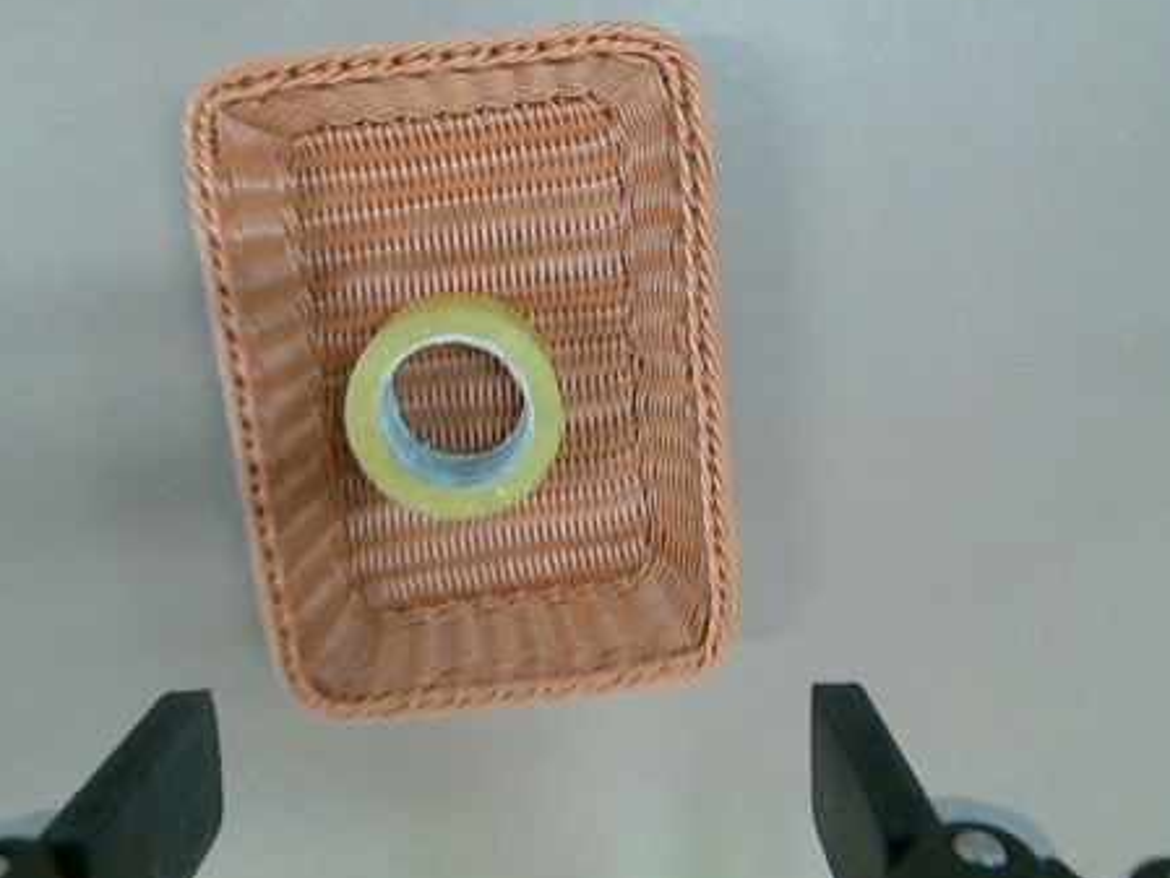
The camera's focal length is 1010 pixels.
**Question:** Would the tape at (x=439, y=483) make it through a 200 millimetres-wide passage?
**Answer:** yep

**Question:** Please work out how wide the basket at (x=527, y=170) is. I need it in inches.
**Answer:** 9.5 inches

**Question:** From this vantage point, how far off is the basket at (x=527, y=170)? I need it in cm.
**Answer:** 52.7 centimetres

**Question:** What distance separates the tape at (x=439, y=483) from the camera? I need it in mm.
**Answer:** 525 millimetres

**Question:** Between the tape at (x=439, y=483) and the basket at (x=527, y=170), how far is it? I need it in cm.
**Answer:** 16.9 centimetres

